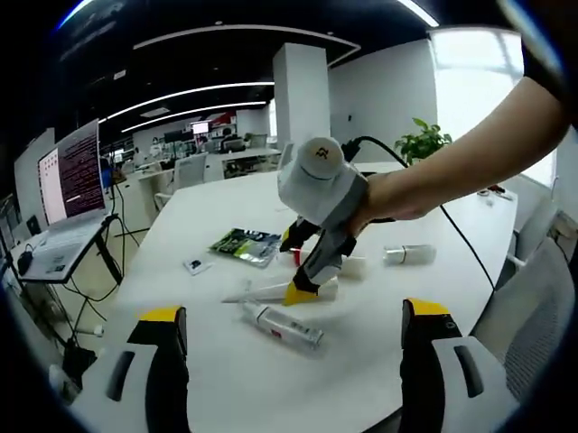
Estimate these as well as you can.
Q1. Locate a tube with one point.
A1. x=271, y=290

